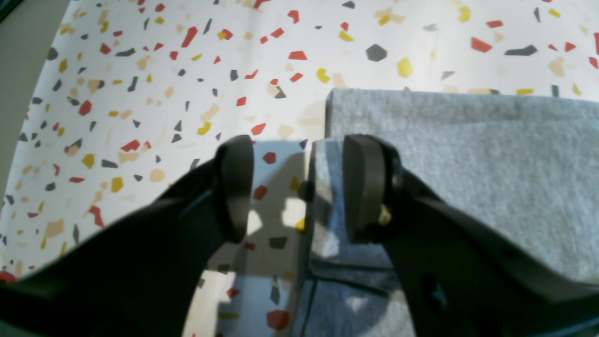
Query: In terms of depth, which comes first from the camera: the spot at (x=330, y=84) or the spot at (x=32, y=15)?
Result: spot at (x=330, y=84)
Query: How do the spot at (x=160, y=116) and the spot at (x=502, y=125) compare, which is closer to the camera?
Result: spot at (x=502, y=125)
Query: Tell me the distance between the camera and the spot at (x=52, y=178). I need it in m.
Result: 0.21
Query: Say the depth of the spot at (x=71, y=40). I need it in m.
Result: 0.24
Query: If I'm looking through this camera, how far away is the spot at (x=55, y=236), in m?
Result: 0.20
